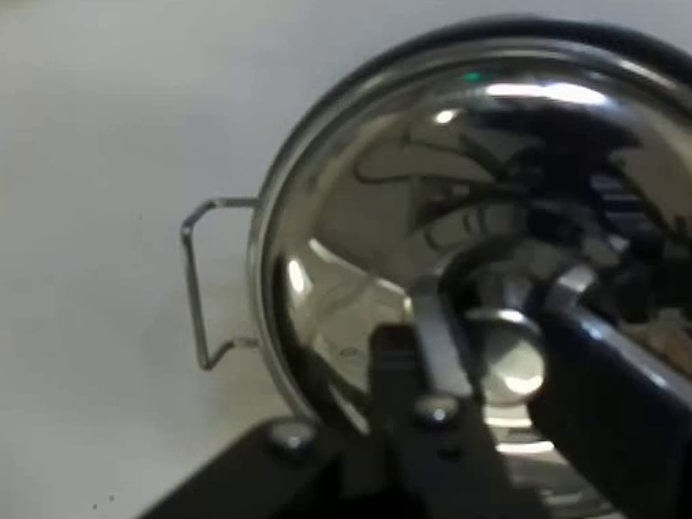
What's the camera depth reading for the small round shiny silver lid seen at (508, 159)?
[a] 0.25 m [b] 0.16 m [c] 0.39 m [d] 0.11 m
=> [b]
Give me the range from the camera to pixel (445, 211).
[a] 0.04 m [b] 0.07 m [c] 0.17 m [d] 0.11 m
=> [c]
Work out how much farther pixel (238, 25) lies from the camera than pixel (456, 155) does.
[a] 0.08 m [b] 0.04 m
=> [b]
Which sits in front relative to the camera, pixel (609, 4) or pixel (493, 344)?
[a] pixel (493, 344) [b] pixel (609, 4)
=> [a]
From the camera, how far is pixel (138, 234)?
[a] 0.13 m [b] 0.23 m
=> [b]
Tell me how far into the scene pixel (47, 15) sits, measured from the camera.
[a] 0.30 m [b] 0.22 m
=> [b]
